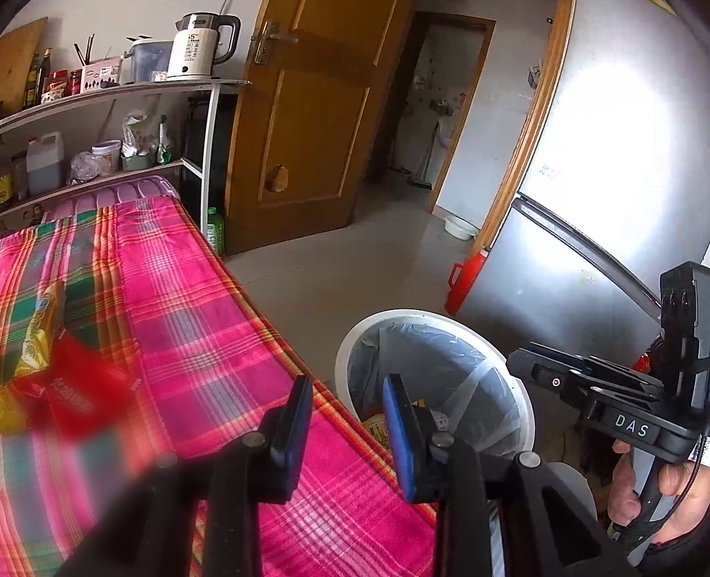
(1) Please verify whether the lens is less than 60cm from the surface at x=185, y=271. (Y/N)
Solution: Y
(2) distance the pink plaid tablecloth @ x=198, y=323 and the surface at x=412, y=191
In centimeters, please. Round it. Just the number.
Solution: 311
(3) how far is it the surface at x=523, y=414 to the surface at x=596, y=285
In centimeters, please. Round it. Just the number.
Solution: 41
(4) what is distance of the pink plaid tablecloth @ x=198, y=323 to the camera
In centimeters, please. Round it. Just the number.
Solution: 21
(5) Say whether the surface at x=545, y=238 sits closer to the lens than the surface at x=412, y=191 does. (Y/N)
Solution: Y
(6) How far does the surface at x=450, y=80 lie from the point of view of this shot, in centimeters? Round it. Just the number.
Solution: 263
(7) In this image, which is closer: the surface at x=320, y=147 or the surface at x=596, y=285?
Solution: surface at x=596, y=285
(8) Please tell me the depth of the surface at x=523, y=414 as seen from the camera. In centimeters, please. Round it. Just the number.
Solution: 28
